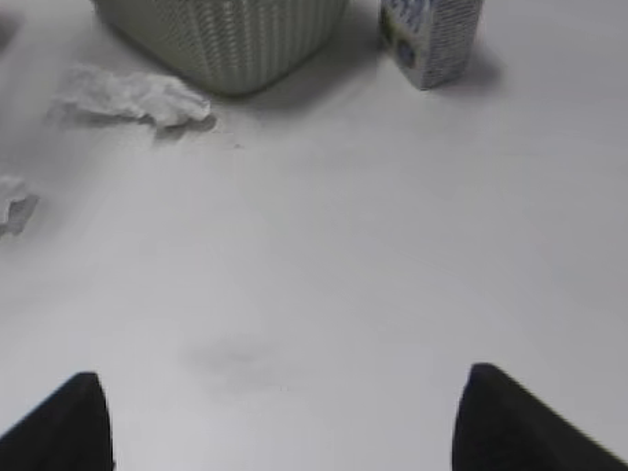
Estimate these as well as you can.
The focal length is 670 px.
For the next grasp on the basket at (241, 41), shift left or shift right?
Answer:
left
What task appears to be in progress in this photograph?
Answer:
The gripper may be tidying up the crumpled white pieces, although it is not holding anything in view.
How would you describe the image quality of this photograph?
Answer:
Soft and slightly blurry, with muted colours
In its own camera frame, must the tool tip rise or drop to point straight at the basket at (241, 41)?
Answer:
up
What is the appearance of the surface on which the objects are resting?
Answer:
A smooth, pale grey or white surface
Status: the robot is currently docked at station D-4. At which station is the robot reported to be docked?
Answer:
Station D-4
What's the forward offset of the basket at (241, 41) from the fingertips along the tool axis in inches?
Answer:
13
